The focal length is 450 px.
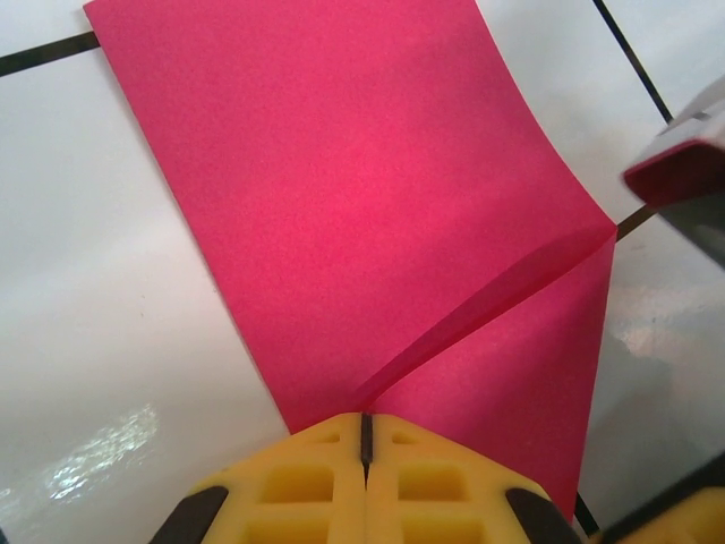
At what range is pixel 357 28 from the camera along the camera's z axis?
0.12 m

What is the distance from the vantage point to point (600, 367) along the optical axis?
0.388ft

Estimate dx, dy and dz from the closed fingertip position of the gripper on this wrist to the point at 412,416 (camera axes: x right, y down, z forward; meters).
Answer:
(0.010, -0.003, 0.004)

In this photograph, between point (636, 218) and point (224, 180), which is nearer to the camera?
point (224, 180)

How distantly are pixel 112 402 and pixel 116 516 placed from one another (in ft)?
0.07

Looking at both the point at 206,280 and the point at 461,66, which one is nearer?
the point at 206,280

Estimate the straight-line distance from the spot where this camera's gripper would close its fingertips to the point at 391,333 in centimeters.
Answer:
2.3

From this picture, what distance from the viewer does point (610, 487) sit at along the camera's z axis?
0.11 metres

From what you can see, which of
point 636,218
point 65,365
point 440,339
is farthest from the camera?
point 636,218

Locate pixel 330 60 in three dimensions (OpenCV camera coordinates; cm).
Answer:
(-0.8, -5.3, 11.1)

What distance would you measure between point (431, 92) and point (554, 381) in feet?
0.26

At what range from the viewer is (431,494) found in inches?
2.86

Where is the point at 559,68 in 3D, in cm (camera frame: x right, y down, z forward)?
(6.0, -6.2, 13.3)

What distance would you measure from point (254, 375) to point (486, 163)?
79 mm

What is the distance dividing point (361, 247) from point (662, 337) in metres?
0.09

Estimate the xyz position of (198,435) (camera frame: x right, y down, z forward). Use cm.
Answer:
(-3.2, 3.2, 8.8)

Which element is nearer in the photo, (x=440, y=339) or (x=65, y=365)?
(x=65, y=365)

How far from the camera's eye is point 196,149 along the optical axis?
98 millimetres

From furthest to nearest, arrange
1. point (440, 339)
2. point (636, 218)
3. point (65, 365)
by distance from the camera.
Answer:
point (636, 218) > point (440, 339) > point (65, 365)

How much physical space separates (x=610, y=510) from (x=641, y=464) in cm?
1.6

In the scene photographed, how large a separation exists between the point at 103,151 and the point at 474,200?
0.283 feet

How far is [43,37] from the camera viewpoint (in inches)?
3.67

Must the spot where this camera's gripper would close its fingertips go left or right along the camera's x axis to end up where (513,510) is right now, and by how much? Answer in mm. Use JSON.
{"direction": "right", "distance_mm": 19}

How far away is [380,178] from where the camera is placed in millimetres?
109

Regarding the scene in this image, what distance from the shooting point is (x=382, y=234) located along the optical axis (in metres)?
0.11

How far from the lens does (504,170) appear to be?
0.12 m

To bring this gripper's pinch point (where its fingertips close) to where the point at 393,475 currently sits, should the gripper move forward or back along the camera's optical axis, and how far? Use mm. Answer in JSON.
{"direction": "back", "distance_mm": 26}
